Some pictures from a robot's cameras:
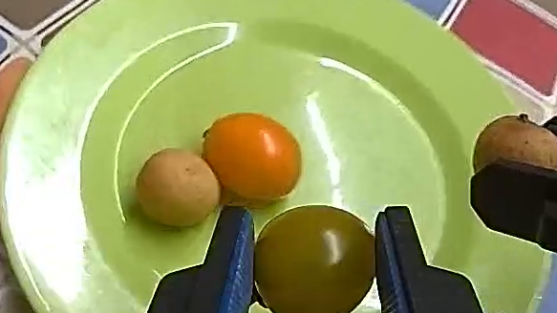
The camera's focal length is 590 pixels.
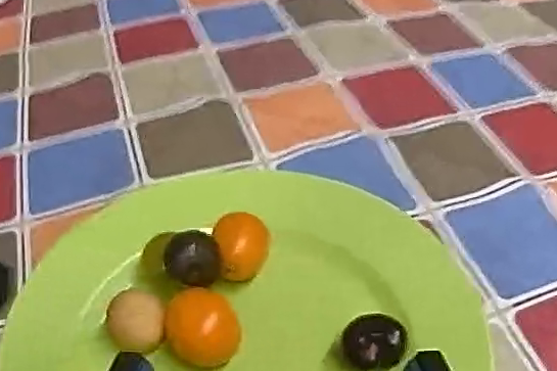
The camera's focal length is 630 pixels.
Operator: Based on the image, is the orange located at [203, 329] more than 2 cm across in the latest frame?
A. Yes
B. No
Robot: A.
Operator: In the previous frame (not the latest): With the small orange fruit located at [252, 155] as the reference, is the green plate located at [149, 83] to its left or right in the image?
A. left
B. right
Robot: A.
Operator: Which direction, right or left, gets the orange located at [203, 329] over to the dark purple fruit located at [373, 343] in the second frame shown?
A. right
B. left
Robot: A.
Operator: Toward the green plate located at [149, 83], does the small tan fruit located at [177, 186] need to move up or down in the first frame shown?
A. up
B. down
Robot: A.
